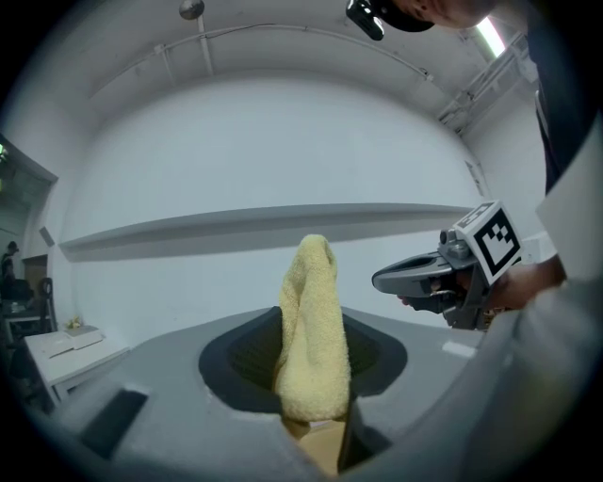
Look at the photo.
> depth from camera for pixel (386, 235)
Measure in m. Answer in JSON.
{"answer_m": 0.832}
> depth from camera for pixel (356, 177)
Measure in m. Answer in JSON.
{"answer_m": 0.686}
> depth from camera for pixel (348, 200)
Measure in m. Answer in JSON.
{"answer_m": 0.650}
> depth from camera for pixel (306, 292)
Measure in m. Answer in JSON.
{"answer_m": 0.094}
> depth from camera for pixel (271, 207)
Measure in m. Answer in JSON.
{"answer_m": 0.599}
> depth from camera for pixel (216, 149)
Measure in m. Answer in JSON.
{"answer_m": 0.620}
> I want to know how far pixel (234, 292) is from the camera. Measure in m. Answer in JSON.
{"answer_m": 0.640}
